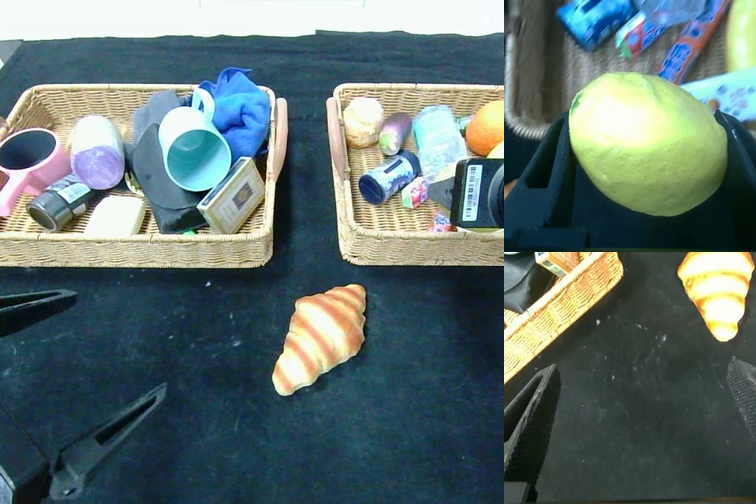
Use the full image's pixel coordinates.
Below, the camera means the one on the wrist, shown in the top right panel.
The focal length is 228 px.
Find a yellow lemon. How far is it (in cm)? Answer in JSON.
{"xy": [649, 143], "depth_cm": 8.3}
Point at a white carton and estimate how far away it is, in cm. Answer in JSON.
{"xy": [736, 94], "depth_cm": 18.9}
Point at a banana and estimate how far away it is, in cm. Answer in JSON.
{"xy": [747, 31], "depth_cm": 21.8}
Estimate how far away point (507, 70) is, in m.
0.19
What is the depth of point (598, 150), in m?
0.09
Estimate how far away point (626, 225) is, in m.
0.25
